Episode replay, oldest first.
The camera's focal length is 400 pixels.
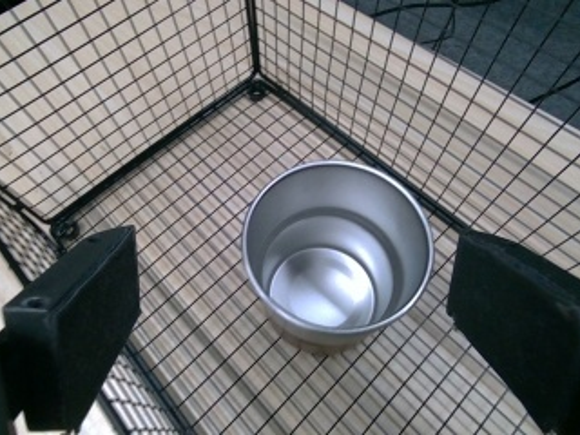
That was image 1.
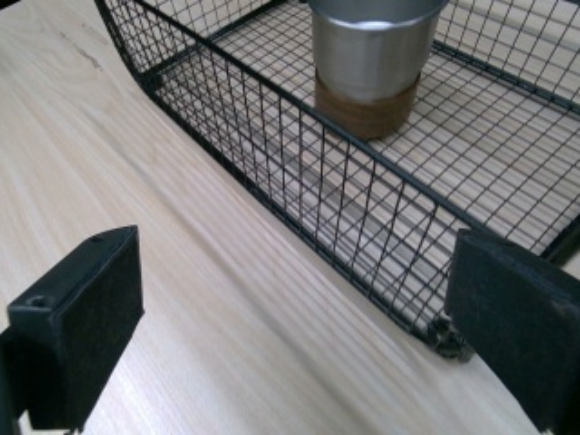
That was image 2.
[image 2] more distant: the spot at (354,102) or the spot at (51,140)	the spot at (51,140)
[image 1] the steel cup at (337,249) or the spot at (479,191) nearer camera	the steel cup at (337,249)
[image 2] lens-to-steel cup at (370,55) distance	22 centimetres
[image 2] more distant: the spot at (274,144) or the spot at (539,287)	the spot at (274,144)
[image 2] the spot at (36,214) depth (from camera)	27 centimetres
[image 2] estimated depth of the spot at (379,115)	26 centimetres
